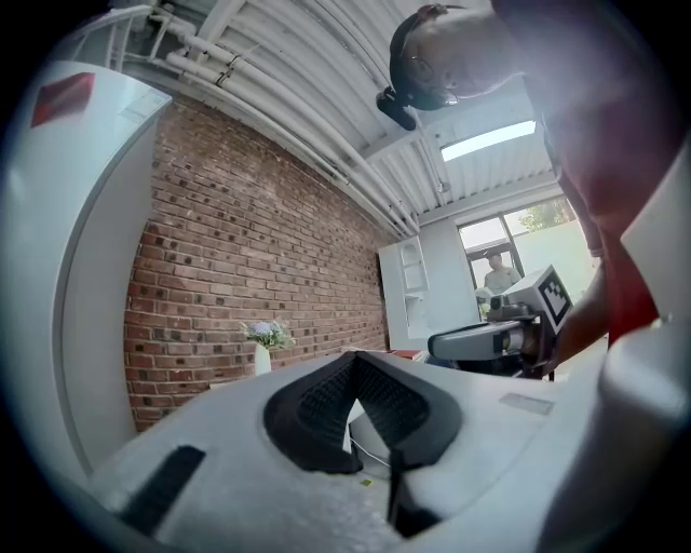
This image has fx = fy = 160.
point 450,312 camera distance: 2.5 metres.
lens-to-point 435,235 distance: 2.9 metres.
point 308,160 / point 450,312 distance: 3.0 metres.
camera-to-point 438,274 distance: 2.8 metres.
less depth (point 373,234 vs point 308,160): Point 308,160.
